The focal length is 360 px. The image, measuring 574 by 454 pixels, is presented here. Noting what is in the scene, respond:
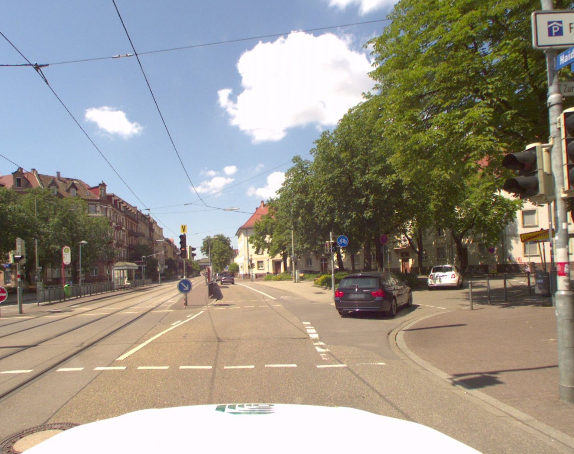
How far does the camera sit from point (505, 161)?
15.1 feet

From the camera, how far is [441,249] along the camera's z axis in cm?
5129

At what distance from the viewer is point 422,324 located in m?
9.94

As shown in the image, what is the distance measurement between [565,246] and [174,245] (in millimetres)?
13920

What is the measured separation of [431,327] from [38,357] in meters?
8.94

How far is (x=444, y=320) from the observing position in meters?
10.5

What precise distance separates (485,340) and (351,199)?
50.7 ft

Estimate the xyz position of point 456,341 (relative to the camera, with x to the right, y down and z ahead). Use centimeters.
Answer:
(333, 229, 755)

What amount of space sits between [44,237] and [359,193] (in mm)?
34285

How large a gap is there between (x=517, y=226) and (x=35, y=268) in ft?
165

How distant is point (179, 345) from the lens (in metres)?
7.22

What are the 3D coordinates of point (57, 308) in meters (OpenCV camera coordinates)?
(-11.96, 4.11, 16.99)

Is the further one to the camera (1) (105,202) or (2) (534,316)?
(1) (105,202)

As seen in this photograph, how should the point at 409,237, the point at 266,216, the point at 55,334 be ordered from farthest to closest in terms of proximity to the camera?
the point at 266,216
the point at 409,237
the point at 55,334

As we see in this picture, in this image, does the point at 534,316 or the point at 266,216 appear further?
the point at 266,216

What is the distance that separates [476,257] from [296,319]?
134ft

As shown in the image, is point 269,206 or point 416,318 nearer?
point 416,318

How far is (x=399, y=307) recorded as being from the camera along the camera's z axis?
12475 mm

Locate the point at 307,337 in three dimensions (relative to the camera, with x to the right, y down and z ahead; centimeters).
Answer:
(45, 258, 845)

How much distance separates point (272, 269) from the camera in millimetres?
70484

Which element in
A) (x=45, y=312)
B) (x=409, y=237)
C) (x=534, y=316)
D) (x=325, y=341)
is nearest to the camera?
(x=325, y=341)

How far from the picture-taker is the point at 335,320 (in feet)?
36.2

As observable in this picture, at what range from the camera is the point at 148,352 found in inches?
257
